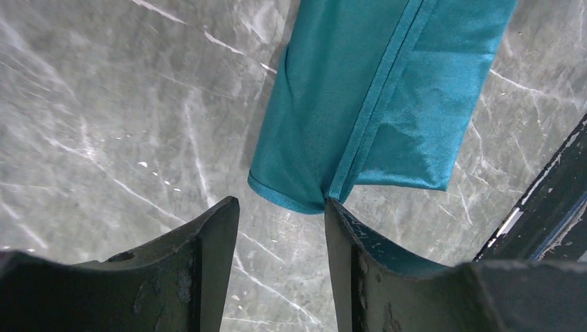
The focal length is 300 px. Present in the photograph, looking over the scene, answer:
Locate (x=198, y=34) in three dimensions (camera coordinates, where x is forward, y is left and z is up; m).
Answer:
(0.193, 0.061, 0.087)

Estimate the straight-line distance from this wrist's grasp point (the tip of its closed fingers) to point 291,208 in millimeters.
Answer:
64

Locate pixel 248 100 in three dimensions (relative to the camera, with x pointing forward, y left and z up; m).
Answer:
(0.213, 0.032, 0.048)

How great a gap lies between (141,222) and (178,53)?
0.427 ft

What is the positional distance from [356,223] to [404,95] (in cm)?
15.1

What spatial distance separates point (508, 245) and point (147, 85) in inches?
14.29

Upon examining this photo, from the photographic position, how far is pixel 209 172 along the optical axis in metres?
0.226

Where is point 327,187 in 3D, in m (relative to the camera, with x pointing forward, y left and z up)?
(0.224, -0.026, -0.014)

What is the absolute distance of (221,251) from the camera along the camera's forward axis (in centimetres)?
11.2

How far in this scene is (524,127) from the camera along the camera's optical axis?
0.260 metres

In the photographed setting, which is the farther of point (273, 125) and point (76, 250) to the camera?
point (76, 250)

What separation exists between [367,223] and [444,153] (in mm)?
87

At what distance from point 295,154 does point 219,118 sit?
0.199 feet

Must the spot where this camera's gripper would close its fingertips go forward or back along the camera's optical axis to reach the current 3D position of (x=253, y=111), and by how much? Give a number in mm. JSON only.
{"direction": "forward", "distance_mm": 67}

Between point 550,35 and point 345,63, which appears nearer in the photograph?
point 345,63

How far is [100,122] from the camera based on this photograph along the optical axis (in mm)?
201

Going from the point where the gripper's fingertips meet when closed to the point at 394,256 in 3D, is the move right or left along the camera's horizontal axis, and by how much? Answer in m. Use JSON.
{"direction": "right", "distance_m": 0.033}

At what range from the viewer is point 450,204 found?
0.276m

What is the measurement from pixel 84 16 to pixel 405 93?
0.719 feet

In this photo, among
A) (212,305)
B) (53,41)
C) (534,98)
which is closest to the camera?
(212,305)

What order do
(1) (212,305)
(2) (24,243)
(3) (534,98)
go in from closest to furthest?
(1) (212,305) → (2) (24,243) → (3) (534,98)

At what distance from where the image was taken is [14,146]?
7.77 inches

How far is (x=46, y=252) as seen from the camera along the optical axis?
22.7cm

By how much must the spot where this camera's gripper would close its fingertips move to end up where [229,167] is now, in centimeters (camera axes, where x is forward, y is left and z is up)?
(7.8, 4.2, 1.8)

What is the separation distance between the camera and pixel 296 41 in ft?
0.631

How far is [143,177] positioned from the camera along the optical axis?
21.9 centimetres
